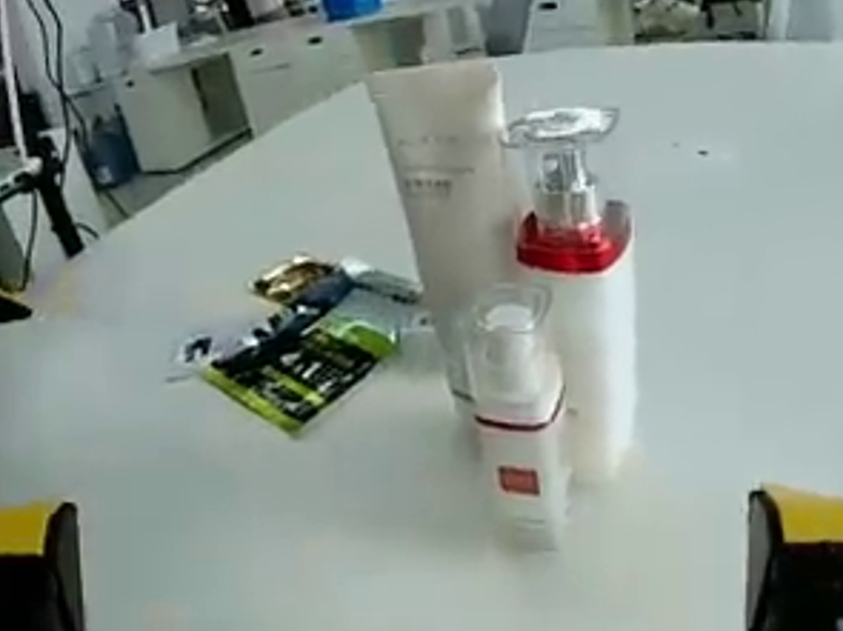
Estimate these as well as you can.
Which is nearer to bumping into the top border of the picture: the red-collared pump bottle @ [572, 232] or the white tube?
Answer: the white tube
Trimming the image upward from its lower edge, which of the white tube or the red-collared pump bottle @ [572, 232] is the last to be trimmed off?
Answer: the white tube
Turn the picture a full 360 degrees. Is the red-collared pump bottle @ [572, 232] now to the right or left of the white tube?
Answer: right
If the white tube slid into the red-collared pump bottle @ [572, 232], which way would the red-collared pump bottle @ [572, 232] get knocked from the camera's view, left or right?
Answer: right
